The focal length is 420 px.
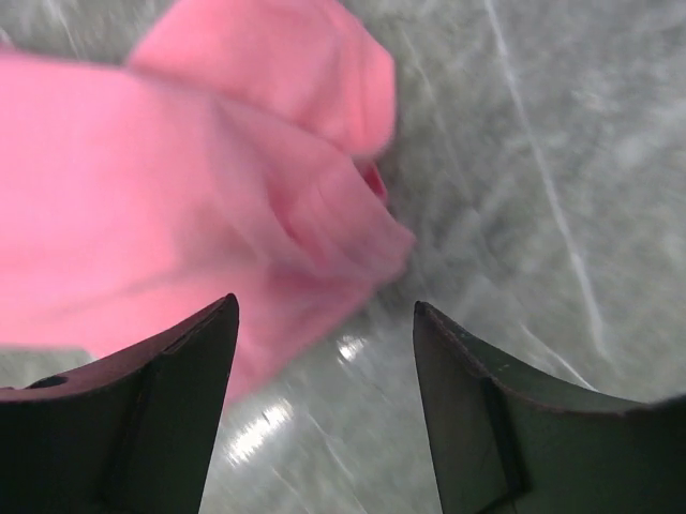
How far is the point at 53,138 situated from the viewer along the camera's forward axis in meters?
0.161

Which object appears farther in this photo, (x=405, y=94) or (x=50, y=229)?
(x=405, y=94)

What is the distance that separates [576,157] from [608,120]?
0.024 m

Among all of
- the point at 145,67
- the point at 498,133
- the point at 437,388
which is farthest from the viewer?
the point at 498,133

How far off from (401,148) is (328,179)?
0.152 feet

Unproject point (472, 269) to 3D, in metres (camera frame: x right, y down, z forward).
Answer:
(0.065, 0.005, 0.209)

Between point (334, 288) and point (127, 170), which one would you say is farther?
point (334, 288)

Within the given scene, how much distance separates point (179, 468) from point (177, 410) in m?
0.014

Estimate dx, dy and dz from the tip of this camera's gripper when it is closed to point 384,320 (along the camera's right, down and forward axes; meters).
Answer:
(0.027, 0.013, 0.059)

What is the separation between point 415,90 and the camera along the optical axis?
7.76 inches

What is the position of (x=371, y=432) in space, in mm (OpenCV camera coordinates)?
(15, 89, 215)

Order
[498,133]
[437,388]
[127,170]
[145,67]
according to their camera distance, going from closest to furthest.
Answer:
[437,388] < [127,170] < [145,67] < [498,133]

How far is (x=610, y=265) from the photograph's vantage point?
0.215 meters

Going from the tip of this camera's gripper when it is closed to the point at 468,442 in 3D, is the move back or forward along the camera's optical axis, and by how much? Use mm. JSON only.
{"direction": "back", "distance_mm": 65}

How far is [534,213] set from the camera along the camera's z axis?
0.208m

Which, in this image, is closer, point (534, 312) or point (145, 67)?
point (145, 67)

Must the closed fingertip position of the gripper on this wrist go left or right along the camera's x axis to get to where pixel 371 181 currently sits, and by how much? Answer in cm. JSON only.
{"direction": "right", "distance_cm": 2.0}

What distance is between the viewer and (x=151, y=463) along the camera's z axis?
84 mm

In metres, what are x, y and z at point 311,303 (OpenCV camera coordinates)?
(-0.014, 0.020, 0.191)

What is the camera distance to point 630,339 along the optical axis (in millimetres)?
221

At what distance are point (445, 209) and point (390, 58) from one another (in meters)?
0.073

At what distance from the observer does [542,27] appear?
198mm

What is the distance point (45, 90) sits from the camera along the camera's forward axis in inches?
6.29

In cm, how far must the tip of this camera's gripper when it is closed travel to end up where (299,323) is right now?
4.9

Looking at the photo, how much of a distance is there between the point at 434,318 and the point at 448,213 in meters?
0.095

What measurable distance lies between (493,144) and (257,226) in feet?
0.398

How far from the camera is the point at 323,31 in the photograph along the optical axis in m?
0.173
